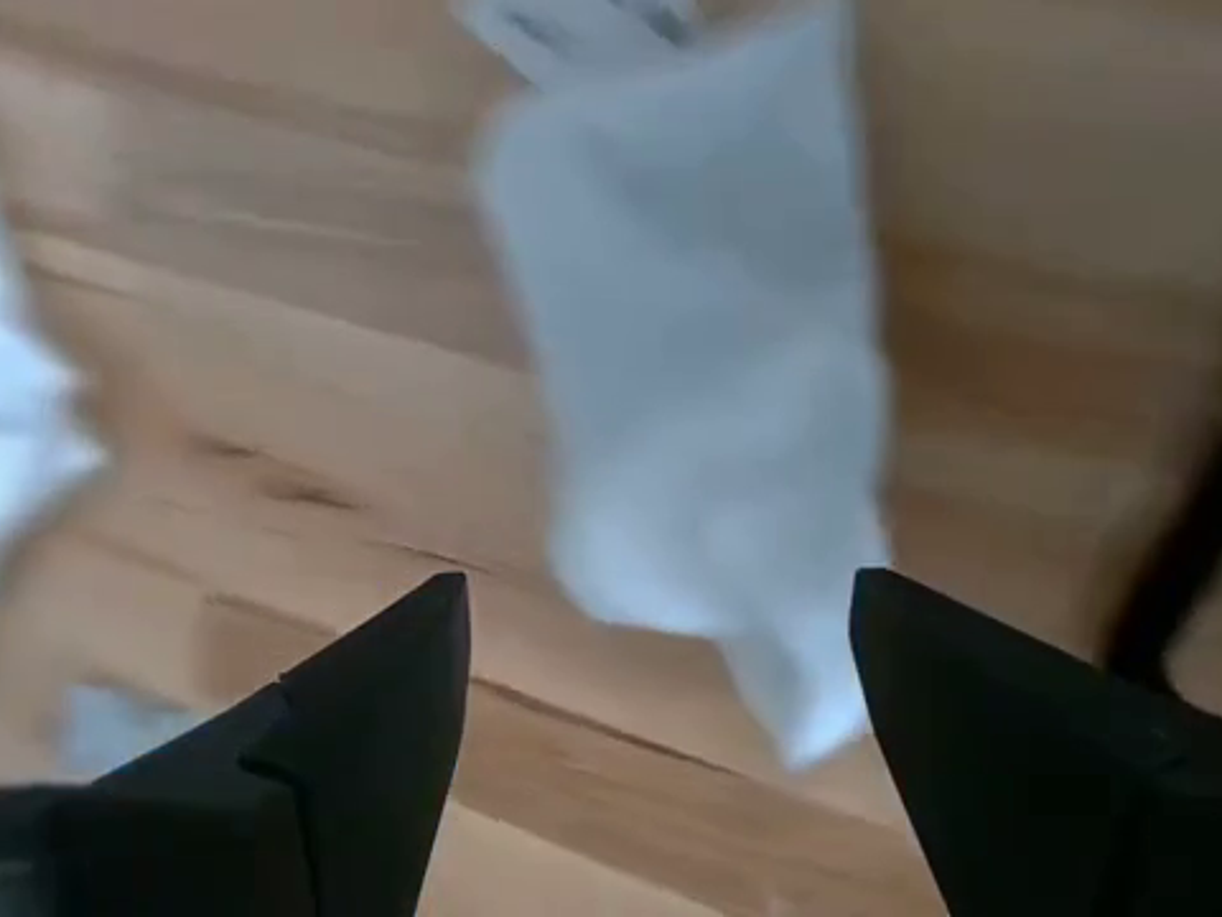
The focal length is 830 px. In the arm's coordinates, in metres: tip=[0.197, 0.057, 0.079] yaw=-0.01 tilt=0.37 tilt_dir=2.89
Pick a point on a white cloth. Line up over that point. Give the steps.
White cloth: at (696, 360)
Where the gripper would land: (772, 447)
Error right in the image ≈ -0.018 m
Error up in the image ≈ 0.018 m
Image right, in the arm's axes = (cos(yaw), sin(yaw)) = (cos(-0.01), sin(-0.01)) = (1.000, -0.010)
Image up, in the arm's axes = (-sin(yaw), cos(yaw)) = (0.010, 1.000)
Move = error right * image right + error up * image up = -0.018 * (1.000, -0.010) + 0.018 * (0.010, 1.000) = (-0.018, 0.018) m
New position = tip + move = (0.197, 0.057) + (-0.018, 0.018) = (0.179, 0.075) m
Length of the move = sqrt((-0.018)^2 + 0.018^2) = 0.025 m
Lined up before moving (within 0.02 m)? 0.025 >= 0.02, so no
